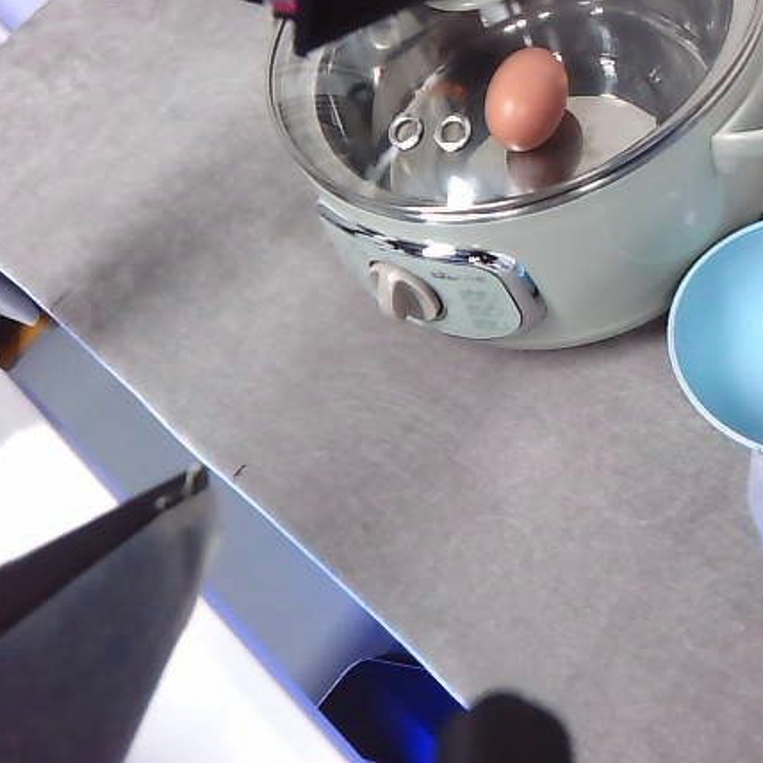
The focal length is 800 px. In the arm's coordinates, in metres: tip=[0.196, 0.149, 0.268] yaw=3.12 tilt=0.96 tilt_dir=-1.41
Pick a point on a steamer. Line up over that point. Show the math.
Steamer: at (619, 248)
Going straight down, the gripper lands at: (632, 707)
Offset right in the image ≈ 0.017 m
Offset up in the image ≈ 0.166 m
Image right, in the arm's axes = (cos(yaw), sin(yaw)) = (cos(3.12), sin(3.12)) = (-1.000, 0.022)
Image up, in the arm's axes = (-sin(yaw), cos(yaw)) = (-0.022, -1.000)
Move = offset right × image right + offset up × image up = 0.017 × (-1.000, 0.022) + 0.166 × (-0.022, -1.000) = (-0.021, -0.166) m
Target = tip + move = (0.196, 0.149) + (-0.021, -0.166) = (0.175, -0.017) m
Distance to move = √((-0.021)² + (-0.166)²) = 0.167 m
Lined up before the move (within 0.02 m)? 0.167 ≥ 0.02, so no
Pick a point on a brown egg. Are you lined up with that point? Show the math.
Brown egg: at (528, 97)
Going straight down, the gripper lands at: (632, 707)
Offset right in the image ≈ -0.021 m
Offset up in the image ≈ 0.275 m
Image right, in the arm's axes = (cos(yaw), sin(yaw)) = (cos(3.12), sin(3.12)) = (-1.000, 0.022)
Image up, in the arm's axes = (-sin(yaw), cos(yaw)) = (-0.022, -1.000)
Move = offset right × image right + offset up × image up = -0.021 × (-1.000, 0.022) + 0.275 × (-0.022, -1.000) = (0.015, -0.275) m
Target = tip + move = (0.196, 0.149) + (0.015, -0.275) = (0.211, -0.126) m
Distance to move = √(0.015² + (-0.275)²) = 0.275 m
Lined up (within 0.02 m)? 0.275 ≥ 0.02, so no
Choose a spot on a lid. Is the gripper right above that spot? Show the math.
Lid: at (655, 15)
Going straight down, the gripper lands at: (632, 707)
Offset right in the image ≈ 0.048 m
Offset up in the image ≈ 0.327 m
Image right, in the arm's axes = (cos(yaw), sin(yaw)) = (cos(3.12), sin(3.12)) = (-1.000, 0.022)
Image up, in the arm's axes = (-sin(yaw), cos(yaw)) = (-0.022, -1.000)
Move = offset right × image right + offset up × image up = 0.048 × (-1.000, 0.022) + 0.327 × (-0.022, -1.000) = (-0.055, -0.326) m
Target = tip + move = (0.196, 0.149) + (-0.055, -0.326) = (0.141, -0.177) m
Distance to move = √((-0.055)² + (-0.326)²) = 0.331 m
Lined up (within 0.02 m)? 0.331 ≥ 0.02, so no
